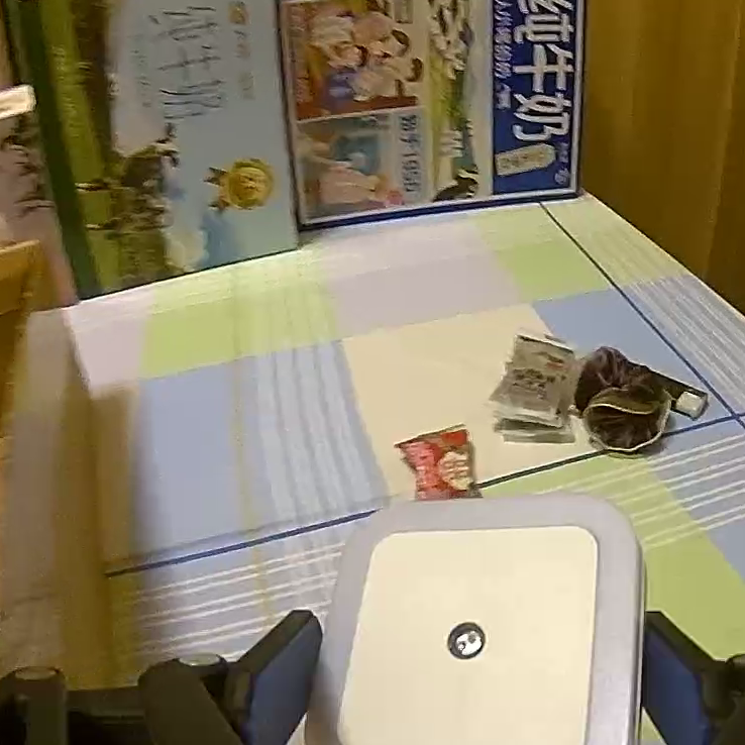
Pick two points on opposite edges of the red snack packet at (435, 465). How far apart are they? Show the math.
True size: about 3.4 cm
Endpoints: (410, 469), (472, 460)
Apparent size = sqrt((472 - 410)^2 + (469 - 460)^2) = 63 px
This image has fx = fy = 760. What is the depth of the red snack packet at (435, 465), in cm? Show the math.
Distance from the camera = focal length * true size / apparent size = 760 * 3.4 / 63 = 41.0 cm
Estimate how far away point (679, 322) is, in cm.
55.5
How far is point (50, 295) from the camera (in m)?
0.381
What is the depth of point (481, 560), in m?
0.144
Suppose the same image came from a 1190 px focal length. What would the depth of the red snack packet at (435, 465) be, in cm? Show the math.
Distance from the camera = focal length * true size / apparent size = 1190 * 3.4 / 63 = 64.2 cm
